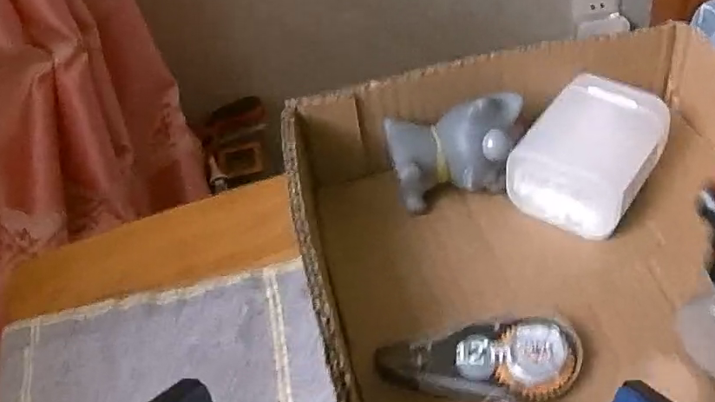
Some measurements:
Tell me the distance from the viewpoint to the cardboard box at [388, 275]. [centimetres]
32.3 centimetres.
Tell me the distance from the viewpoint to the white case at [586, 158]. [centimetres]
31.1 centimetres.
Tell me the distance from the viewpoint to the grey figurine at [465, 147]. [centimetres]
32.5 centimetres.
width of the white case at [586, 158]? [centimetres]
6.4 centimetres.
